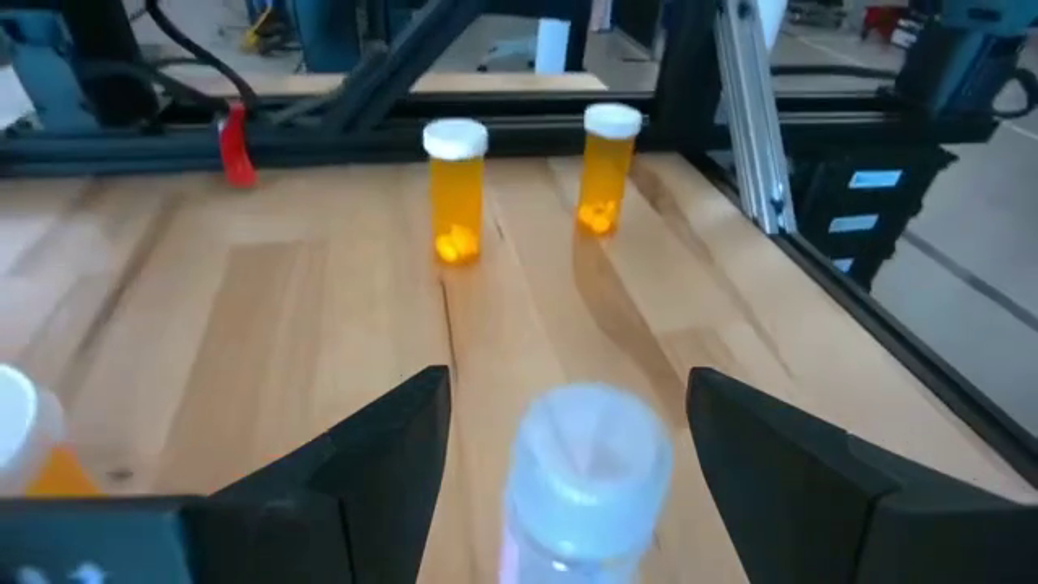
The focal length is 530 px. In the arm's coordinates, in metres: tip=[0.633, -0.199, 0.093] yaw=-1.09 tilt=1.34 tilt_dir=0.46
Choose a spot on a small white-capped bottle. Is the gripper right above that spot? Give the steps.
Small white-capped bottle: at (583, 472)
Where the gripper would land: (569, 403)
Error right in the picture ≈ 0.002 m
Error up in the picture ≈ -0.017 m
Picture right, in the arm's axes = (cos(yaw), sin(yaw)) = (cos(-1.09), sin(-1.09)) = (0.462, -0.887)
Picture up, in the arm's axes = (-sin(yaw), cos(yaw)) = (0.887, 0.462)
Move = error right * picture right + error up * picture up = 0.002 * (0.462, -0.887) + (-0.017) * (0.887, 0.462) = (-0.014, -0.010) m
Target = tip + move = (0.633, -0.199) + (-0.014, -0.010) = (0.619, -0.209) m
Distance to move = sqrt((-0.014)^2 + (-0.010)^2) = 0.017 m
Lined up (within 0.02 m)? 0.017 < 0.02, so yes
